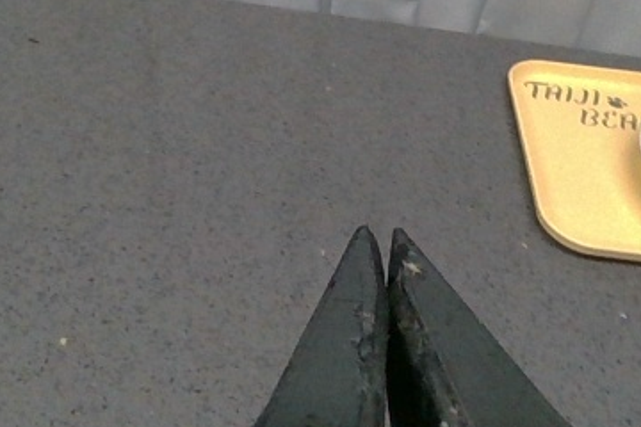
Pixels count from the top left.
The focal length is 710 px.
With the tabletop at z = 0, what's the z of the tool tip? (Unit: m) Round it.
0.25
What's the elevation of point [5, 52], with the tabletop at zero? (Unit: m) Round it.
0.00
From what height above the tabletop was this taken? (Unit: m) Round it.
0.33
